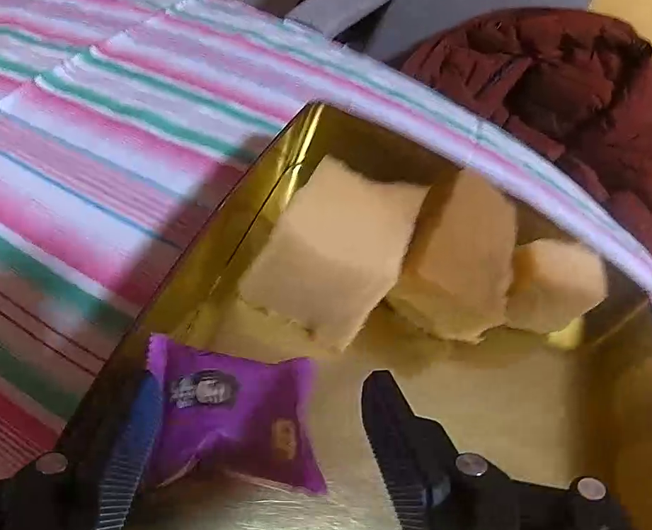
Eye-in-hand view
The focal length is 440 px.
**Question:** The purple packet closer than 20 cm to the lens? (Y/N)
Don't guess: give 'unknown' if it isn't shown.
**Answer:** Y

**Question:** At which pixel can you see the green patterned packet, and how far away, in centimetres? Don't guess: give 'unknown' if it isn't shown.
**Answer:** unknown

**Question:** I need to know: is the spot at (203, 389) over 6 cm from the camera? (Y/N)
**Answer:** Y

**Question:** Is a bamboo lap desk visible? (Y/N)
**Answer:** N

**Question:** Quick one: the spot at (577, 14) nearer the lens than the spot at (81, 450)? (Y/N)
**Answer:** N

